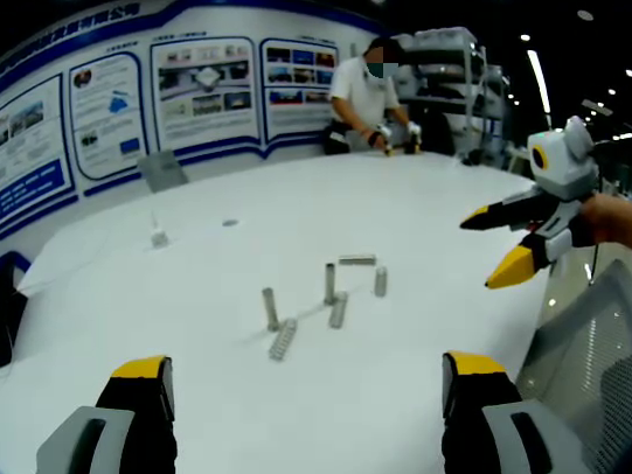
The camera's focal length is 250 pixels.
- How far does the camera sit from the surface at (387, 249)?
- Around 43.7 cm.
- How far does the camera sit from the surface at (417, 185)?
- Around 82.4 cm.
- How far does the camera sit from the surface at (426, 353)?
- Around 23.3 cm.
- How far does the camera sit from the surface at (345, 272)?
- Around 37.9 cm.
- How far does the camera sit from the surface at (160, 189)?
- Around 119.1 cm.
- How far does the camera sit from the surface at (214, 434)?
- Around 15.4 cm.
